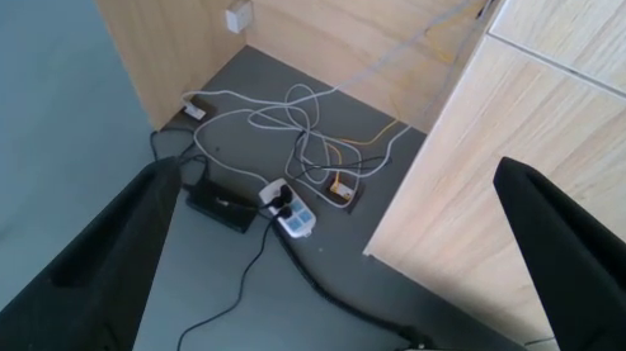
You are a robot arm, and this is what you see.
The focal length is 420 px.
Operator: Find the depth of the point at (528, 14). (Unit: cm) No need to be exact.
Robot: About 40 cm from the camera.
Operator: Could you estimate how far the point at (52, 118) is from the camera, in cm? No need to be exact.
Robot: Approximately 108 cm.
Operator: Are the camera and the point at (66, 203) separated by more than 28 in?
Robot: yes
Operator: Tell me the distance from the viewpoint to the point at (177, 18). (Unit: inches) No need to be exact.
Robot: Depth: 38 in.
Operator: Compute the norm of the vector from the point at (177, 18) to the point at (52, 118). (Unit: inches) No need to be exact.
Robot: Estimated: 17 in.
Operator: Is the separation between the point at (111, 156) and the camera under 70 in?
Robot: yes
